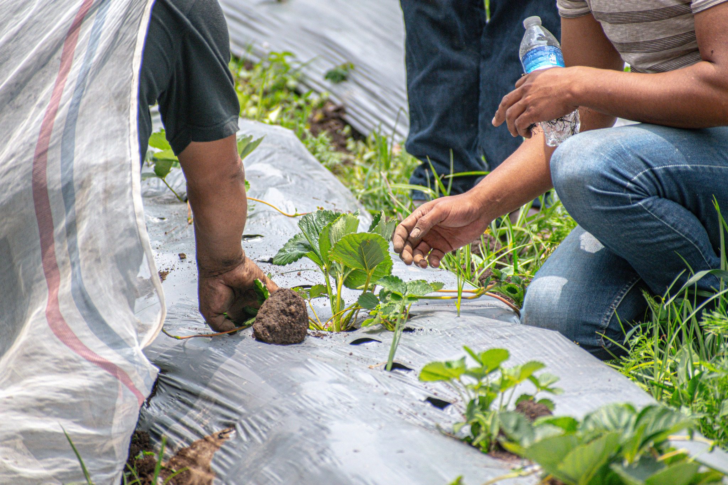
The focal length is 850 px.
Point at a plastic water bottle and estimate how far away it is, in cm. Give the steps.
Location: (546, 58)
Opposite edges: (531, 17), (563, 139)
Size in pixels = √((563 - 531)² + (139 - 17)²) = 126 px
Actual size ≈ 20.4 cm
Distance = focal length × actual size / size in pixels = 850 × 20.4 / 126 = 137.6 cm
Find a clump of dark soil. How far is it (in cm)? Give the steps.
Location: (282, 318)
Opposite edges: (263, 341), (300, 296)
Size in pixels = √((300 - 263)² + (341 - 296)²) = 58 px
Actual size ≈ 7.7 cm
Distance = focal length × actual size / size in pixels = 850 × 7.7 / 58 = 112.8 cm
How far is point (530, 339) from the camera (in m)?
1.092
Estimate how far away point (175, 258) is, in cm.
144.8
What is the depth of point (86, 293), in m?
1.001
